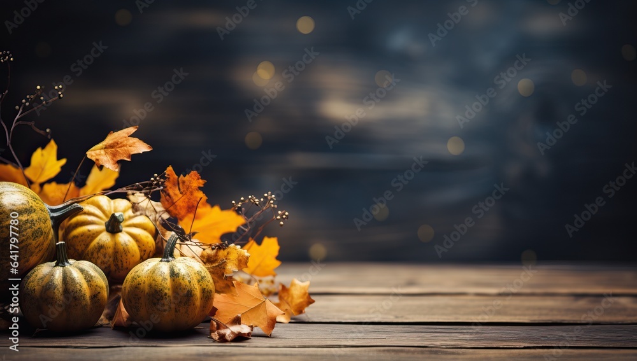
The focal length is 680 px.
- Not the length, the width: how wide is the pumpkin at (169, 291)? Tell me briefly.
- Probably around 9.2 cm.
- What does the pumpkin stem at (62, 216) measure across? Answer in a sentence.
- That'd be about 2.4 cm.
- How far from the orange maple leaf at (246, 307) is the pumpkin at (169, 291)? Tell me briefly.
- Estimated: 9.3 cm.
